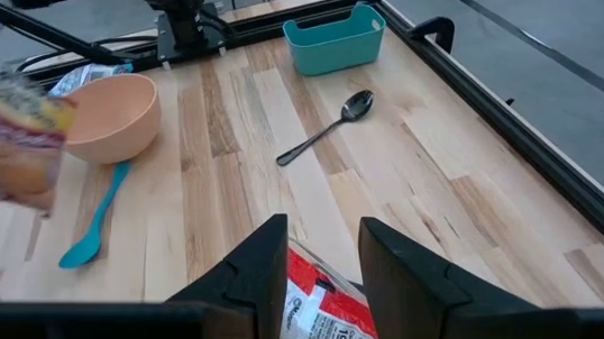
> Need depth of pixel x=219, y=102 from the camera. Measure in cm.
~57.8cm.
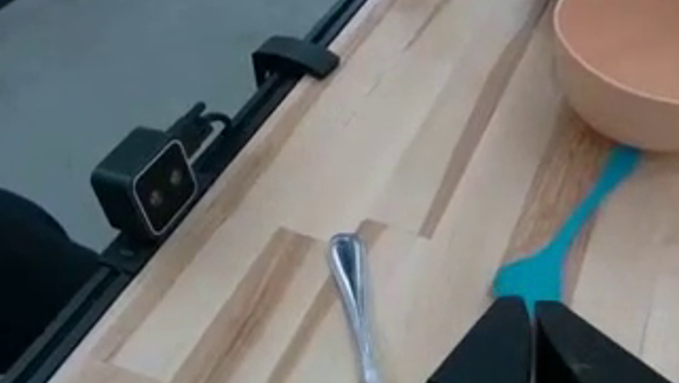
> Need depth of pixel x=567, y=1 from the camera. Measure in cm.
~45.1cm.
